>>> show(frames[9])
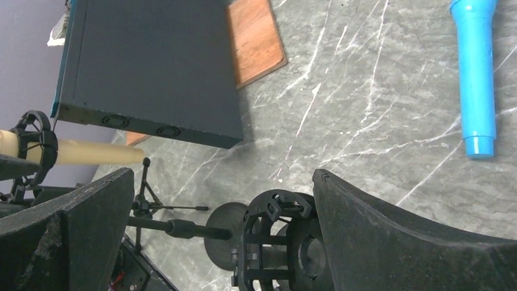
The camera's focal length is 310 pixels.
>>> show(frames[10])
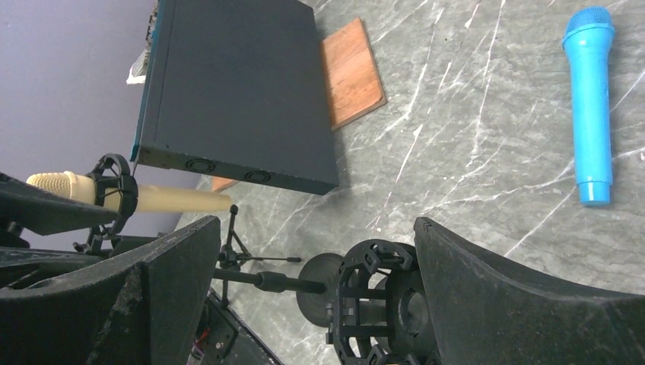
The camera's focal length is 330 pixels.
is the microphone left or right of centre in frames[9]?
right
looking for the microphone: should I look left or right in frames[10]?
right
